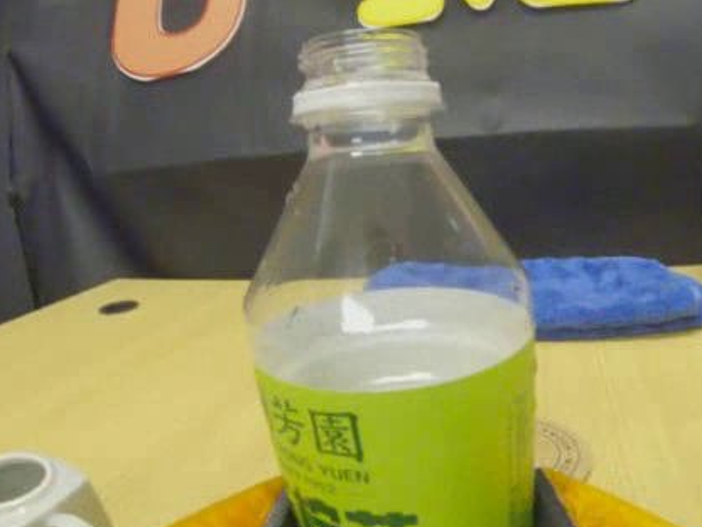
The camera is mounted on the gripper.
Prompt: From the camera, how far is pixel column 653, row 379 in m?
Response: 0.33

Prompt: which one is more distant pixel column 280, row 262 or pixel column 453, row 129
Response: pixel column 453, row 129

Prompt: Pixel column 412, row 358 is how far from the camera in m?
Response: 0.10

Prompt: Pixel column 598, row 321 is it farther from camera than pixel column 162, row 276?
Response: No

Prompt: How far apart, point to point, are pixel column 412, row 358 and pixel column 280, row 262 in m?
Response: 0.04

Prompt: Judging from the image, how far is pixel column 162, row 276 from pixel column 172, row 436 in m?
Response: 0.63

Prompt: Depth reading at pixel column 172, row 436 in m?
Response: 0.34

